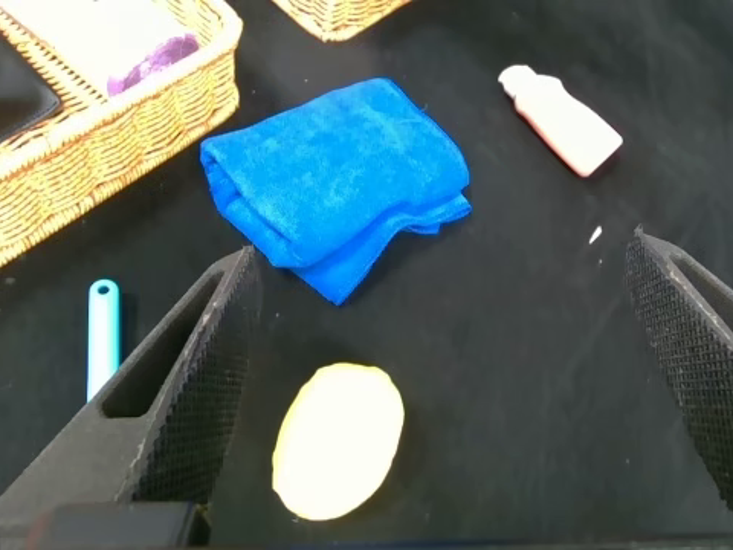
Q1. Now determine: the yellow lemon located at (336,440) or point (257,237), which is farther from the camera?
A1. Point (257,237)

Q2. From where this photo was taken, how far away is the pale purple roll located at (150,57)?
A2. 0.303 metres

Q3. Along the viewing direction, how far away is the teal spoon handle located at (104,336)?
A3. 0.274 metres

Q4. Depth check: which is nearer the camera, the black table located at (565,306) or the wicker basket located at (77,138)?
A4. The wicker basket

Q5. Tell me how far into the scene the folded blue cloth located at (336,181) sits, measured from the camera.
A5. 0.309 metres

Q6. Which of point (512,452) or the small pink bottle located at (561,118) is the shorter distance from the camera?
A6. Point (512,452)

